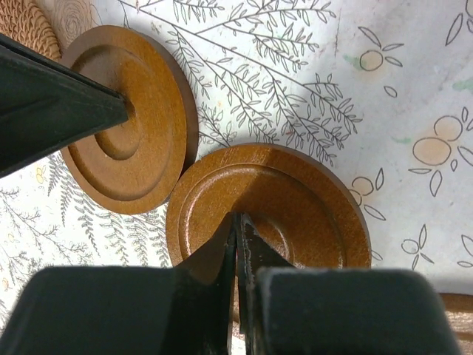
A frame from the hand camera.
Input: Tell the distance of the fingers tips to the tan woven coaster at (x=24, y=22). Answer in a sentence.
Output: Right now, the tan woven coaster is 19.2 cm from the gripper tips.
